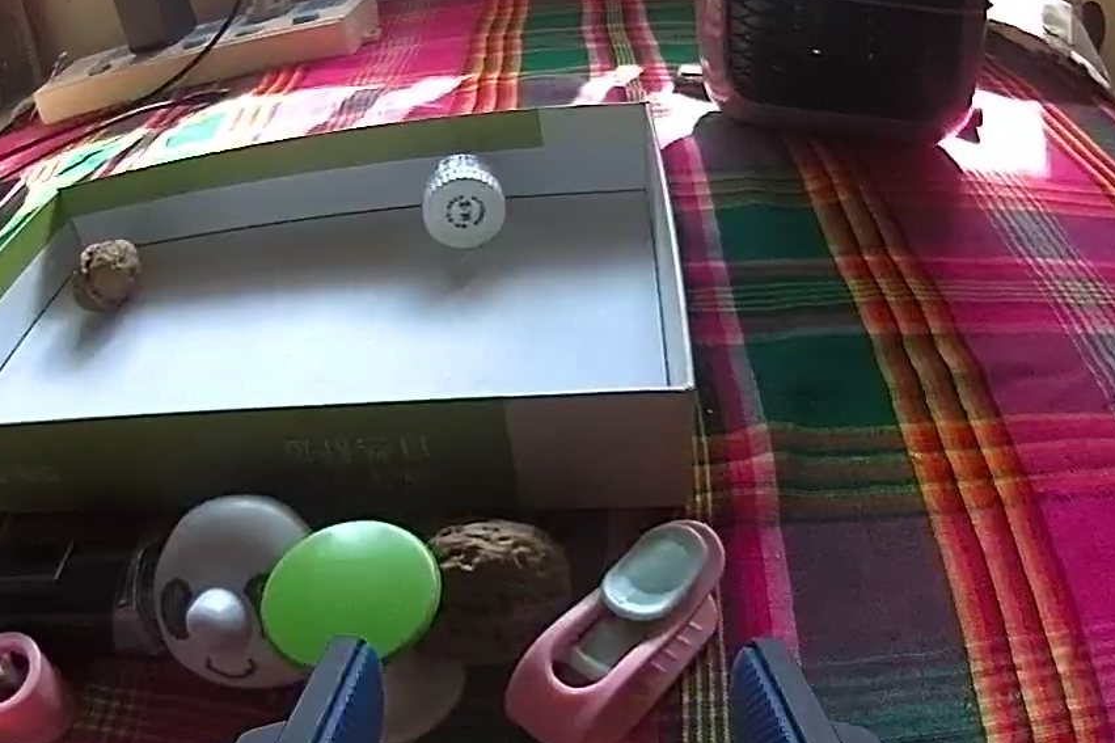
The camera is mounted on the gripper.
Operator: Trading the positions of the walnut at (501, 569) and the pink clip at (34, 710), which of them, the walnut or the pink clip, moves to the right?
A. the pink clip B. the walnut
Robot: A
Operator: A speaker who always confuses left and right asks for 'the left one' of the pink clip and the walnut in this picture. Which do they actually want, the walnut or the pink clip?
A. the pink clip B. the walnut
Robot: B
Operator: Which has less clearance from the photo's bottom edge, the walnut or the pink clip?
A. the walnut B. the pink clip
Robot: B
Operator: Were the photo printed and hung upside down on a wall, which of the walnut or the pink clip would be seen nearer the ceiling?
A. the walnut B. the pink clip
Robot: B
